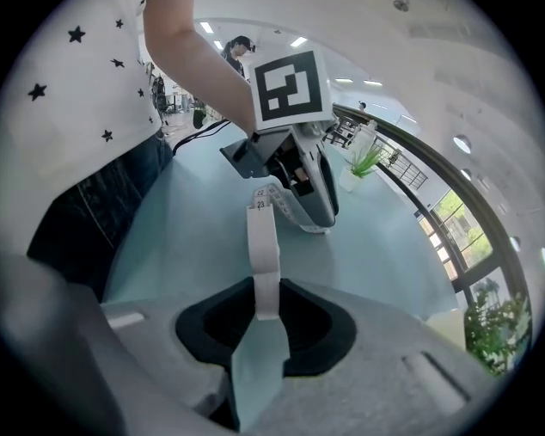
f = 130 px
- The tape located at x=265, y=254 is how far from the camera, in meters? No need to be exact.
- around 0.10 meters
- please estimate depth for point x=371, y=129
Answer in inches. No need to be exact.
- around 15 inches
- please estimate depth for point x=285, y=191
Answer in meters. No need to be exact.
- around 0.23 meters
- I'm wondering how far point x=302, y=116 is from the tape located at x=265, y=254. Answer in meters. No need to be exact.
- around 0.11 meters
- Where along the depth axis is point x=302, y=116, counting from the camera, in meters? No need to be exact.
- around 0.08 meters
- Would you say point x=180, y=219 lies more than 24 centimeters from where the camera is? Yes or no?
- no
